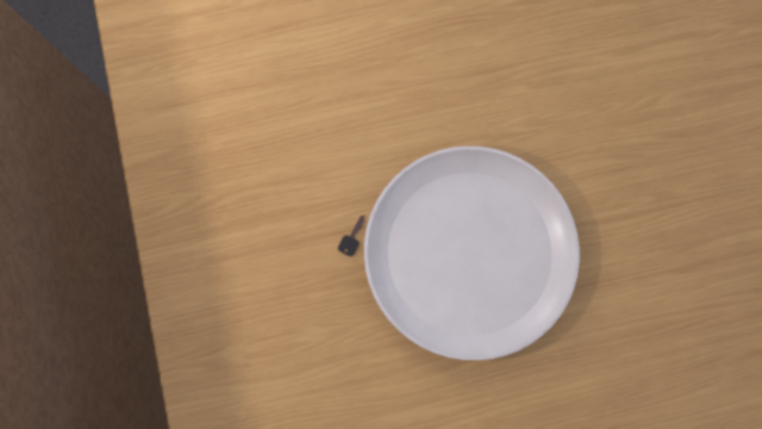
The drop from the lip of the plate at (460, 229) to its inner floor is 1.9 cm.
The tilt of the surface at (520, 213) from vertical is 90 degrees.
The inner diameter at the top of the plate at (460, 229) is 23.8 cm.
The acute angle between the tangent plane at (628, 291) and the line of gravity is 90 degrees.
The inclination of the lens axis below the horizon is 80 degrees.
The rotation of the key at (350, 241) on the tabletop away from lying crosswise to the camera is 63 degrees.
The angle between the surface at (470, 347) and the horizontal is 36 degrees.
